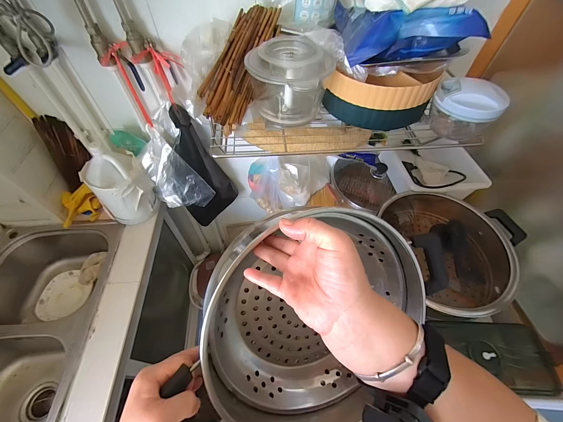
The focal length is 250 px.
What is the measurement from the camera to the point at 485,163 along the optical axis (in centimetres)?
77.1

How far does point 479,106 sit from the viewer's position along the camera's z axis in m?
0.434

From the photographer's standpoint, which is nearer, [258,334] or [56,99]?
[258,334]

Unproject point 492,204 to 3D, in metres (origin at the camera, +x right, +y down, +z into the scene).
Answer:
(0.633, -0.021, 0.746)

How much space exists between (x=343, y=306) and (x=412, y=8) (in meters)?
0.418

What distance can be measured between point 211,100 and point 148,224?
2.003ft

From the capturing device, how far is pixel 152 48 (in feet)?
2.033

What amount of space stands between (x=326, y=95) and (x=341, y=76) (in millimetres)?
61

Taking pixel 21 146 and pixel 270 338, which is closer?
pixel 270 338

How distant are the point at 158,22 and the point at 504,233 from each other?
1007mm

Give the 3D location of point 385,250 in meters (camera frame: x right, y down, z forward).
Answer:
(0.168, 0.065, 0.401)

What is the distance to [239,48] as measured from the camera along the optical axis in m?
0.499

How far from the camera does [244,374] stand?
37.3cm

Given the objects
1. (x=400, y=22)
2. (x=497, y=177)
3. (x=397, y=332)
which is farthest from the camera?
(x=497, y=177)

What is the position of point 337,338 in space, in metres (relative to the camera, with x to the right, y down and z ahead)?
(0.046, 0.106, 0.206)

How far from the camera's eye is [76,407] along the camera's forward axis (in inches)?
23.35

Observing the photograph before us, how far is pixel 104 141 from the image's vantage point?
848 millimetres

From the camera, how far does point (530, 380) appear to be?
0.582 meters

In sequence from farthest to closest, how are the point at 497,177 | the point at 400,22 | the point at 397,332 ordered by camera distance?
1. the point at 497,177
2. the point at 400,22
3. the point at 397,332

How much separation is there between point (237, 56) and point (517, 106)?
0.769 meters

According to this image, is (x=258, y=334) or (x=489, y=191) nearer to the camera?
(x=258, y=334)

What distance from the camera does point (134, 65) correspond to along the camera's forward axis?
64.8cm

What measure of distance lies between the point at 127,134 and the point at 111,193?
0.682ft
